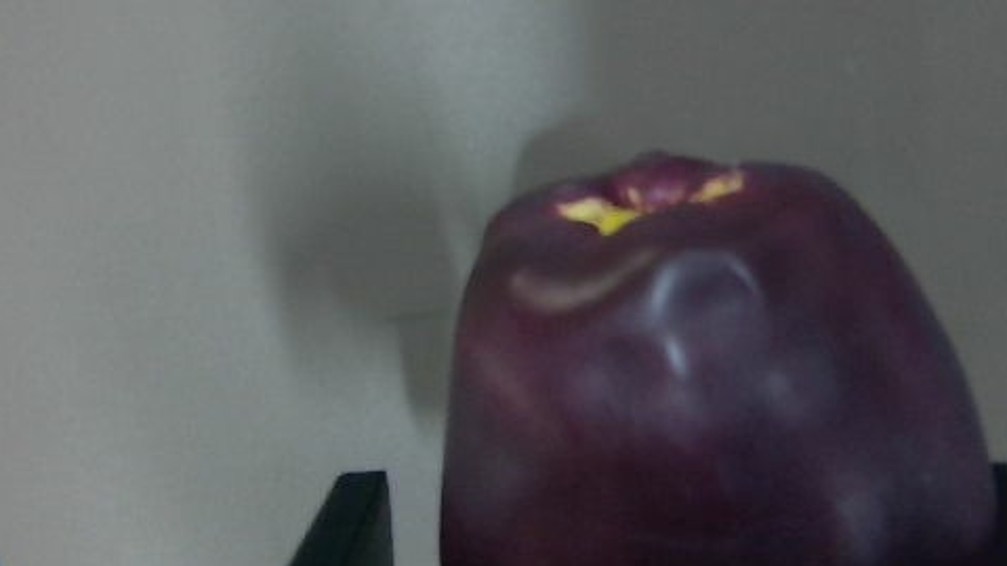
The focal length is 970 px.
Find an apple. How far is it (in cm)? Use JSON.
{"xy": [715, 434], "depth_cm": 13.1}
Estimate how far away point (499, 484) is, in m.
0.138
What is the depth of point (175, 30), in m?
0.159
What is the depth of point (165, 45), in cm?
15.9
